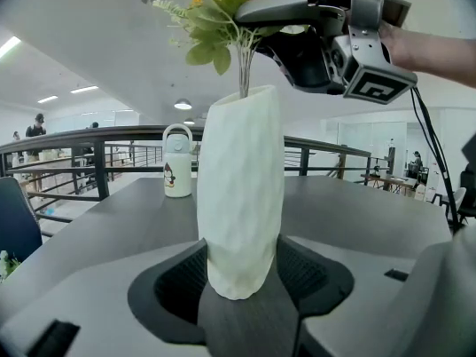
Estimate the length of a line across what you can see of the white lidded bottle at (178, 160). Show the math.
Physical span ≈ 7.9 cm
Edge pixels: (163, 160), (191, 160)
Span in pixels = 191 - 163 = 28 px
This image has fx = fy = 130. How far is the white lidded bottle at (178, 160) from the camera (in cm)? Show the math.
Distance = focal length · physical span / span in pixels = 130 · 7.9 / 28 = 36.7 cm
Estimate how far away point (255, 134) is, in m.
0.073
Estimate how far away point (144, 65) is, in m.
2.458
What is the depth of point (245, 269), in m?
0.083
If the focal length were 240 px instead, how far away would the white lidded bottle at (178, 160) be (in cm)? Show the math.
Distance = focal length · physical span / span in pixels = 240 · 7.9 / 28 = 67.7 cm
